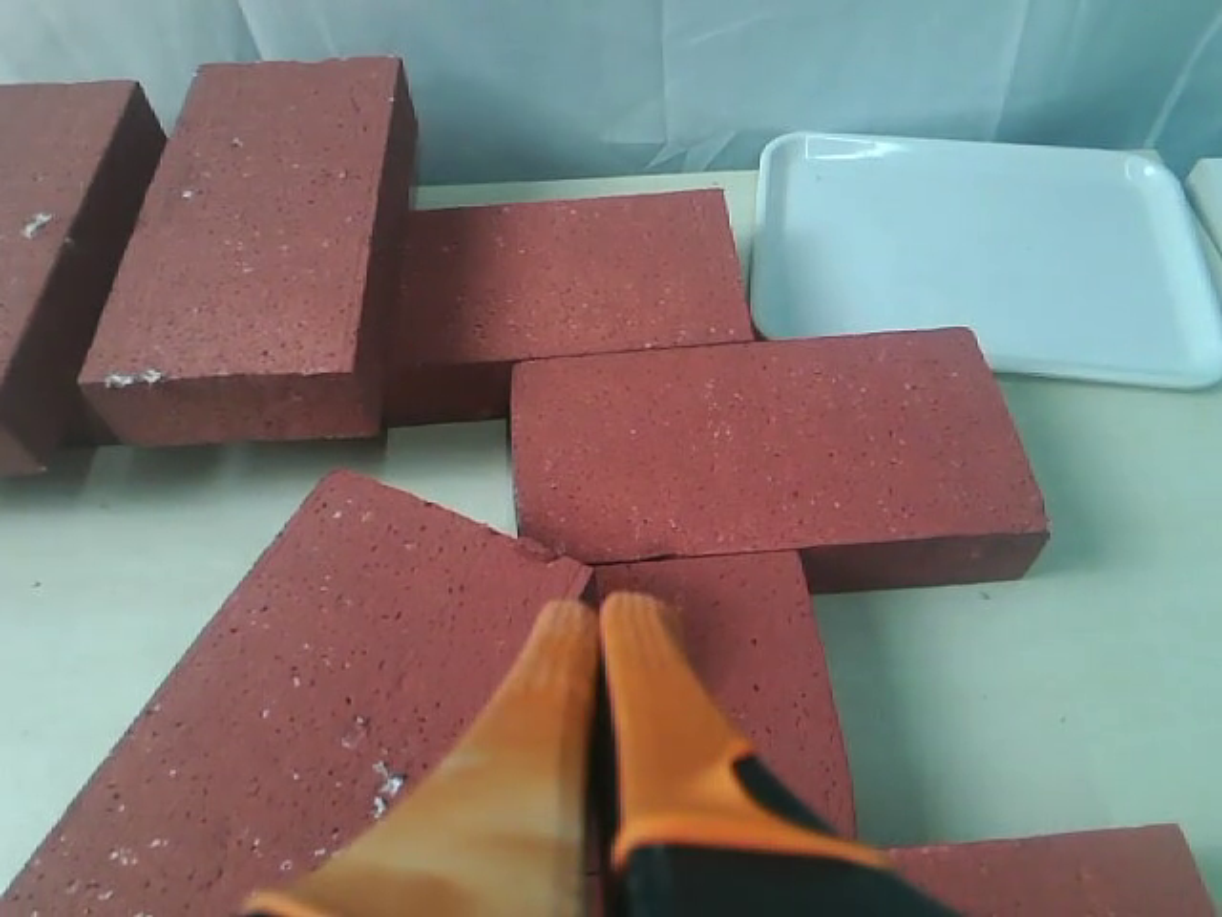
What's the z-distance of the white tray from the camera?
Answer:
578mm
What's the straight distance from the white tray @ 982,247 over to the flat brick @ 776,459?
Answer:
242mm
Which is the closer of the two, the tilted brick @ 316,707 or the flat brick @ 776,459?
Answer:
The tilted brick
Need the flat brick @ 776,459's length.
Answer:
233mm
